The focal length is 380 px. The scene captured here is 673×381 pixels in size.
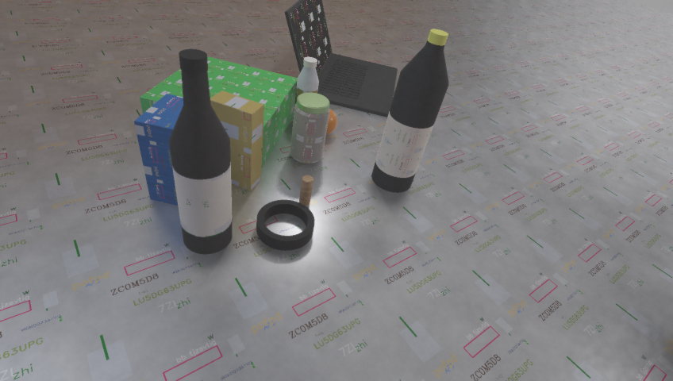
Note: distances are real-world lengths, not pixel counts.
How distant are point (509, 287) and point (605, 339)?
0.151 meters

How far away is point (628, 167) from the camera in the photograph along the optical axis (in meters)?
1.032

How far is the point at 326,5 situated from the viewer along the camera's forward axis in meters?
1.799

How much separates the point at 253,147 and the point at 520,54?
1.522 metres

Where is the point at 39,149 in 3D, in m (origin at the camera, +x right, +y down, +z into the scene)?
(-0.558, -0.077, 0.705)

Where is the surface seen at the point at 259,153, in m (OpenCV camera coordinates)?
(-0.142, -0.068, 0.689)

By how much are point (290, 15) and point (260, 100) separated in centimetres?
28.2

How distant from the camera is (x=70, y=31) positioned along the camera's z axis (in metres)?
1.119

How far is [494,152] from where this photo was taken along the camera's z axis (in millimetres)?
978

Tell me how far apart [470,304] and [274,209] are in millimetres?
359

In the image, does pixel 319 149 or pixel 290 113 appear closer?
pixel 319 149

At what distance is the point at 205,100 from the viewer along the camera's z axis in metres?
0.450

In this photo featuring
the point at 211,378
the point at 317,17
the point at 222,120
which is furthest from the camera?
the point at 317,17

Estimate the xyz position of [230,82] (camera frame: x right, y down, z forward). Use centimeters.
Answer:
(-23.3, -23.8, 82.6)

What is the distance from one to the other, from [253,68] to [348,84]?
1.062ft

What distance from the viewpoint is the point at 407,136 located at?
2.276ft

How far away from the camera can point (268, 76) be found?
0.878m

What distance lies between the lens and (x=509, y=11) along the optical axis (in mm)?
2381

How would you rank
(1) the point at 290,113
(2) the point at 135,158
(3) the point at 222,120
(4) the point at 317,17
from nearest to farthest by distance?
1. (3) the point at 222,120
2. (2) the point at 135,158
3. (1) the point at 290,113
4. (4) the point at 317,17

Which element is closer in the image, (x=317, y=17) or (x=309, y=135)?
(x=309, y=135)

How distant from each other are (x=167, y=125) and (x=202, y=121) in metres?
0.136

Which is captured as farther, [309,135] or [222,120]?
[309,135]

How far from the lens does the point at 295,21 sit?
3.132 feet
